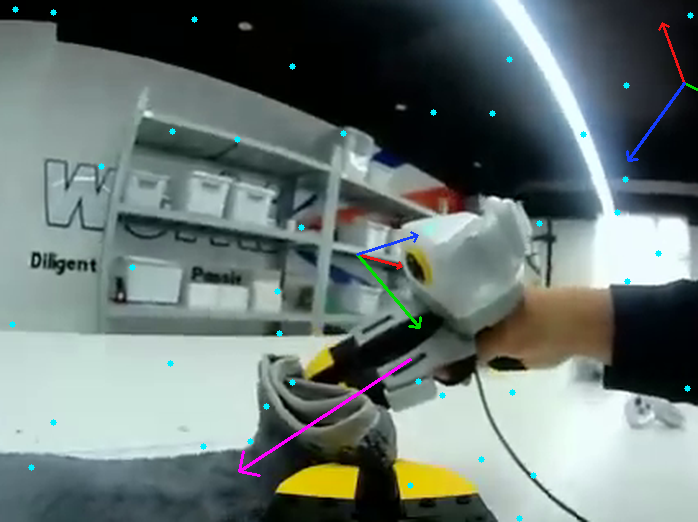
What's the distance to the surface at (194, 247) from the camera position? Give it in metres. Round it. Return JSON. {"value_m": 2.5}
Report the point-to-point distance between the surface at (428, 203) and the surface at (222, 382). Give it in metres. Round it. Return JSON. {"value_m": 4.6}
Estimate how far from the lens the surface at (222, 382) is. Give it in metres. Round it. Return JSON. {"value_m": 0.5}
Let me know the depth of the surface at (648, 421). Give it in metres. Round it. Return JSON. {"value_m": 0.4}
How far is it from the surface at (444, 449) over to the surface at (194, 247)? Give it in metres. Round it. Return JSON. {"value_m": 2.5}
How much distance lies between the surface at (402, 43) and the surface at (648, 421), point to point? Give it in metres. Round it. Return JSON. {"value_m": 2.8}
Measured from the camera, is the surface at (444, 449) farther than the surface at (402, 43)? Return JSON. {"value": false}
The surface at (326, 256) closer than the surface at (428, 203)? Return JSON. {"value": true}
